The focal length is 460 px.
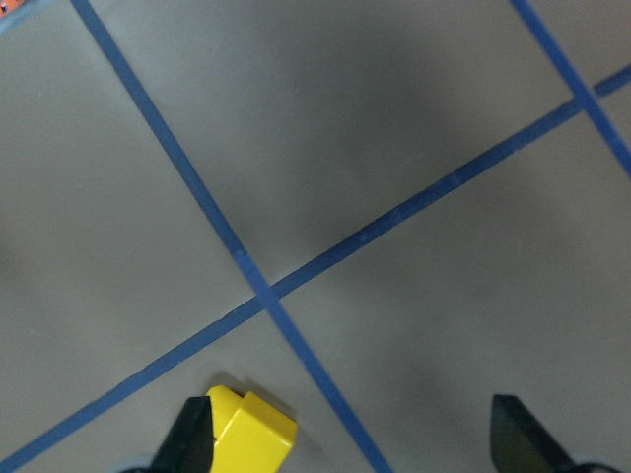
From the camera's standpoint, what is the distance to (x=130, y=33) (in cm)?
27.8

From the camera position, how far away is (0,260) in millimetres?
280

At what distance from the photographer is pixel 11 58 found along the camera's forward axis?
0.281 metres

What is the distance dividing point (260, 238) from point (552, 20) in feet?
0.706

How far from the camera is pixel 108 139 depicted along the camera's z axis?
278 millimetres

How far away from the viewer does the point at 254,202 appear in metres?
0.275

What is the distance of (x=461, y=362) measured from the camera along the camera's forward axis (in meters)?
0.267

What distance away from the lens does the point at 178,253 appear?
276 mm

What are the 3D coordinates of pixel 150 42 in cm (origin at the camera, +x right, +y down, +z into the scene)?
(-10.2, -11.9, 27.8)

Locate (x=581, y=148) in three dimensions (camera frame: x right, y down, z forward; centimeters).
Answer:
(15.3, -5.3, 26.6)

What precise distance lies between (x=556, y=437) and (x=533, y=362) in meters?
0.045

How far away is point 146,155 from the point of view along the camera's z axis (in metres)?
0.277

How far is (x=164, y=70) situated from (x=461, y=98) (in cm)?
17.9

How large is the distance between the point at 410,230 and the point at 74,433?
0.238m

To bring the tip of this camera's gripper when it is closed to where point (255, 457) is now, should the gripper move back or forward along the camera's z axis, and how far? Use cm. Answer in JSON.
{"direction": "forward", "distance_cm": 8.6}

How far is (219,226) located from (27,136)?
13.2 centimetres

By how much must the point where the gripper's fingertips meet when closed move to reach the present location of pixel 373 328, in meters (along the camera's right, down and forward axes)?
(0.020, -0.004, 0.110)

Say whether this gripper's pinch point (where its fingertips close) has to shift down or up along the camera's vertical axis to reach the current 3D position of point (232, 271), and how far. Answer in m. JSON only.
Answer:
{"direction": "up", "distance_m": 0.038}

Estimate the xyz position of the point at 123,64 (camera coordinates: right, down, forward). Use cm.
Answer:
(-11.8, -10.6, 27.7)

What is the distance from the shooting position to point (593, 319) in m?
0.264

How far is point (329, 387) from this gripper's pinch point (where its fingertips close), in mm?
114

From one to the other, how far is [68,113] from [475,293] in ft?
0.880
